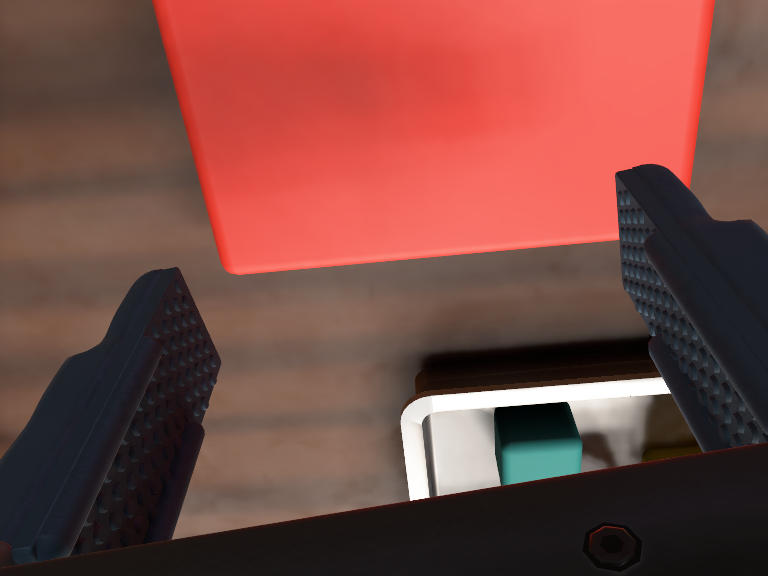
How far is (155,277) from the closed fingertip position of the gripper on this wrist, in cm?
5.4

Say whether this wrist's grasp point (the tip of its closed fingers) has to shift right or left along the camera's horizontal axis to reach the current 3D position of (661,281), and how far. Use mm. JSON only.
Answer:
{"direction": "right", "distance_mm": 44}

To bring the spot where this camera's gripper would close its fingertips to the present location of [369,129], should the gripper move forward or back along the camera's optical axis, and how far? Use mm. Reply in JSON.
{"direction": "forward", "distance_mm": 83}

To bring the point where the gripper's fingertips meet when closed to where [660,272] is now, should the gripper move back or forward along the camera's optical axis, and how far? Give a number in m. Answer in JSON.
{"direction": "back", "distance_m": 0.042}

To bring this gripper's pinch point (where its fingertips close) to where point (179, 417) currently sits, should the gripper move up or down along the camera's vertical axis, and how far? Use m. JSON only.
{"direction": "down", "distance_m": 0.029}

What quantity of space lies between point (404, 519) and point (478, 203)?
0.642 ft

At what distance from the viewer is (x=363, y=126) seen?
23.6 centimetres

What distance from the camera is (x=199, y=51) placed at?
223 mm

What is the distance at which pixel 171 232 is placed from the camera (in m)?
0.318

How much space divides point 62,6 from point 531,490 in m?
0.277

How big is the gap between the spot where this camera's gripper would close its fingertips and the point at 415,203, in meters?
0.102

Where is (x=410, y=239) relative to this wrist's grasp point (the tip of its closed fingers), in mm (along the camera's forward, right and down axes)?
(105, 6, -15)

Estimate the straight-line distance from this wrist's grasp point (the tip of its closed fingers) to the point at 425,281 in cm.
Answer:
17.8

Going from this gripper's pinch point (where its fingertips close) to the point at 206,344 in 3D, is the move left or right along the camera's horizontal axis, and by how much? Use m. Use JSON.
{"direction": "left", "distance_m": 0.045}

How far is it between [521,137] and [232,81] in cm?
10.0

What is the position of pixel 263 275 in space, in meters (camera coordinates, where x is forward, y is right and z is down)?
(0.329, -0.058, -0.006)

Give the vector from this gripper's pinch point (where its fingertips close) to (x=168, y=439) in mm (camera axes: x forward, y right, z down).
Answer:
(-22, -45, 32)

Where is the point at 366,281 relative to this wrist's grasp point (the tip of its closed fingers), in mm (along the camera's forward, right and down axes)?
(178, -12, 0)

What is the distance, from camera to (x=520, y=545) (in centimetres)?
6.0

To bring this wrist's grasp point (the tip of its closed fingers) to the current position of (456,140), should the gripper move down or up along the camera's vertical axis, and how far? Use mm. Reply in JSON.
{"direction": "up", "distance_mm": 48}
